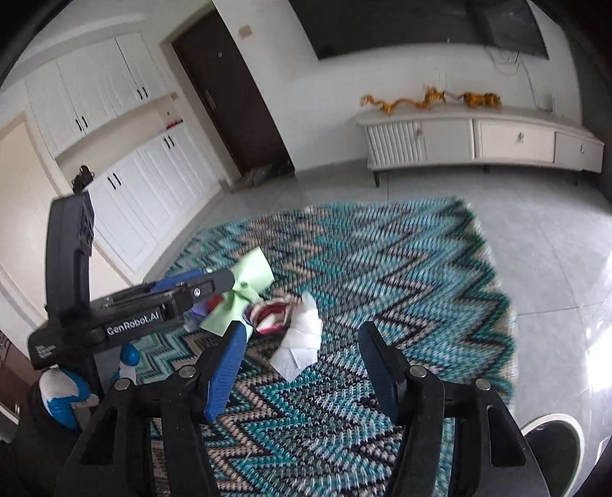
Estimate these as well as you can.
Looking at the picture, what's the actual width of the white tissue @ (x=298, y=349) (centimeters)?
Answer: 3.3
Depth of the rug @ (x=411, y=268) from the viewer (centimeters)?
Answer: 23.4
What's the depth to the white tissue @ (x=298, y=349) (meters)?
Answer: 0.202
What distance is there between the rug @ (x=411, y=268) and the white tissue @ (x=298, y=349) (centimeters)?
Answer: 14.4
